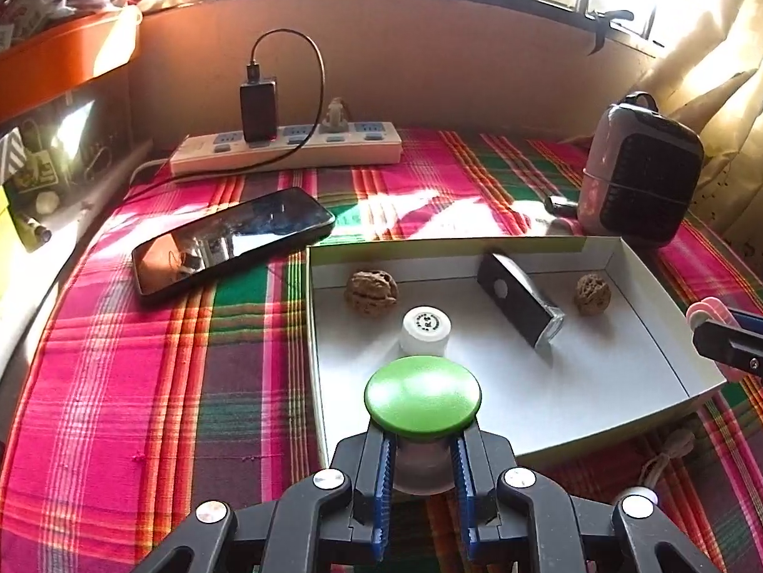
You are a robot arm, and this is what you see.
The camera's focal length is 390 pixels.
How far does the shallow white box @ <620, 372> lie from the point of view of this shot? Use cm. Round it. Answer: About 23 cm.
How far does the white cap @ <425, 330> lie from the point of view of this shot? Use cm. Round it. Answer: About 21 cm.
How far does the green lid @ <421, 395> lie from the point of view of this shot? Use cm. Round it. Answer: About 10 cm.
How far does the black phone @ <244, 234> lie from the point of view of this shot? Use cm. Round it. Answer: About 27 cm.
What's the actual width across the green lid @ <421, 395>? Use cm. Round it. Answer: About 3 cm.
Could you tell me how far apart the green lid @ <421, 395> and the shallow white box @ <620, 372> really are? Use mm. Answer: About 180 mm.
